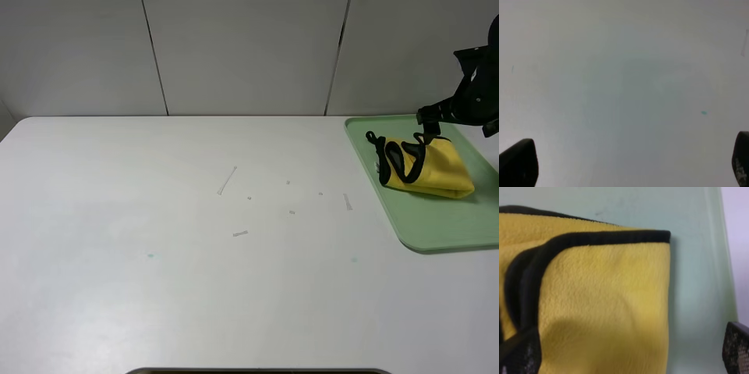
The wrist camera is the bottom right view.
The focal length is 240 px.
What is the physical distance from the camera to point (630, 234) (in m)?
0.194

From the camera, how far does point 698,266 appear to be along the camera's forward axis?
23.5 cm

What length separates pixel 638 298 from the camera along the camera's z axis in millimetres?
189

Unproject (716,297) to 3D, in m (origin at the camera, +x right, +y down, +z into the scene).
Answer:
(0.092, 0.016, 0.241)

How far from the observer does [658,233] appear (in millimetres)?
201

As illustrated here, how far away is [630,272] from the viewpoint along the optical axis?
0.190 meters

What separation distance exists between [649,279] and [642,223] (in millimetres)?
60

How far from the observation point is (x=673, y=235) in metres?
0.228

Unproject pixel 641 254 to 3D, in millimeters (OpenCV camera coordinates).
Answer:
(13, -22, 193)

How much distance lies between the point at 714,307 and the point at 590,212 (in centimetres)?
15.2

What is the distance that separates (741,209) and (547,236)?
7.61 inches

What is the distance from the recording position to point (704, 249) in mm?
236

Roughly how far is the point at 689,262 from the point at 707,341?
0.268 feet

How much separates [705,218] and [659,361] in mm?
143

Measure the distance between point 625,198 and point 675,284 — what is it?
3.64 inches

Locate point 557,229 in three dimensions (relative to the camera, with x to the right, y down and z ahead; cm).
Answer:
(-5.1, -3.9, 18.3)

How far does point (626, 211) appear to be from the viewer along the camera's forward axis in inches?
8.53

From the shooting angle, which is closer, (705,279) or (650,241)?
(650,241)

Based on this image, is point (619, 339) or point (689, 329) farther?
point (689, 329)

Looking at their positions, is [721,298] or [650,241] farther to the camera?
[721,298]

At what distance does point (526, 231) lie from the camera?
0.177 meters
